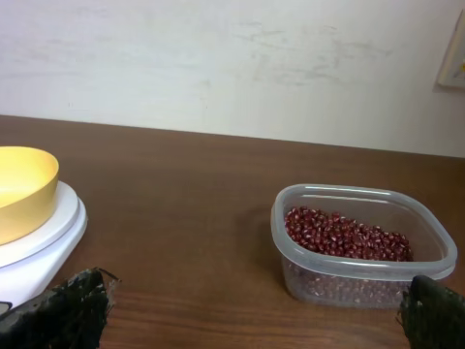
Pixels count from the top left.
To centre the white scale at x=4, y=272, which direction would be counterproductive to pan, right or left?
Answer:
right
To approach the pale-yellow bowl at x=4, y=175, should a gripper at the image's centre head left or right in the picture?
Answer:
left
